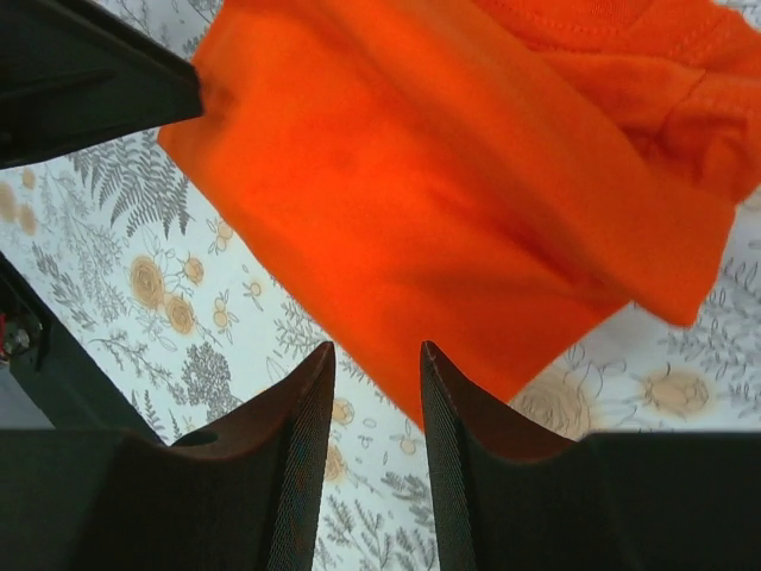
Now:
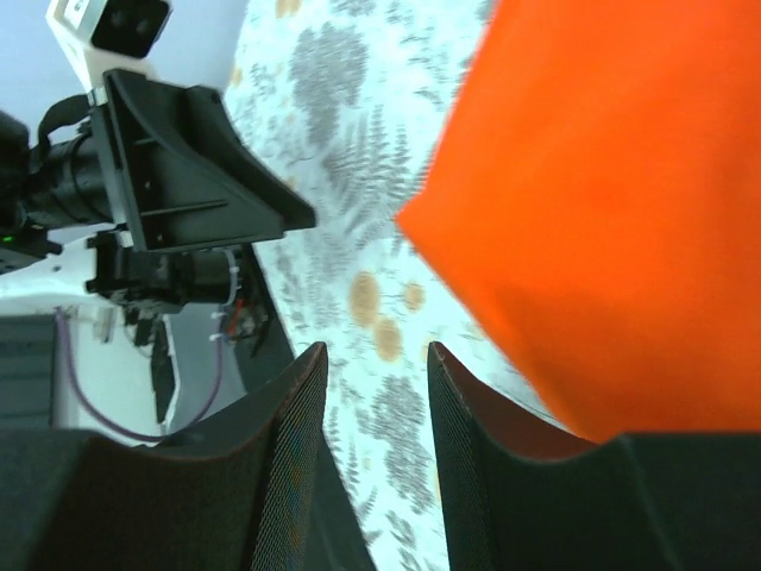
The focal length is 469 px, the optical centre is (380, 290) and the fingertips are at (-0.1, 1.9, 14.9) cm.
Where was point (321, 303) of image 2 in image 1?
[103, 297]
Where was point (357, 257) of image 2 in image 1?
[128, 244]
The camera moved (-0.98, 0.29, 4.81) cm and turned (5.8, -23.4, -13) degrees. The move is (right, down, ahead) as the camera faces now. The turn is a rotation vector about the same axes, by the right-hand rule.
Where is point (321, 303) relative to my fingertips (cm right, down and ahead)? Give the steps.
Match in image 1: (103, 297)
Lens distortion: small
With the camera's turn undone = (103, 297) rotated by (-5.8, 23.4, 13) degrees = (319, 306)
Shift in y = 306 - 303 = 3 px, too small to triangulate
Depth ≈ 39.3 cm
Right of the camera = (x - centre x) * depth / focal length = (321 - 380) * 39.3 / 469 = -4.9 cm
Down from the camera = (y - centre y) * depth / focal length = (303 - 290) * 39.3 / 469 = 1.1 cm
From the fingertips = (right, down, depth) - fingertips = (-4.9, 1.1, 39.3) - (-0.1, 1.9, 14.9) = (-4.8, -0.8, 24.4) cm
Would the fingertips close on that exact spot? no
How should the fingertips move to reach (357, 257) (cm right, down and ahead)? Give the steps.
Match in image 1: (128, 244)
Lens distortion: small
With the camera's turn undone = (128, 244) rotated by (-5.8, 23.4, 13) degrees = (349, 266)
Shift in y = 266 - 257 = 9 px, too small to triangulate
Depth ≈ 35.0 cm
Right of the camera = (x - centre x) * depth / focal length = (357 - 380) * 35.0 / 469 = -1.7 cm
Down from the camera = (y - centre y) * depth / focal length = (257 - 290) * 35.0 / 469 = -2.5 cm
From the fingertips = (right, down, depth) - fingertips = (-1.7, -2.5, 35.0) - (-0.1, 1.9, 14.9) = (-1.6, -4.4, 20.1) cm
Would the fingertips close on that exact spot? no
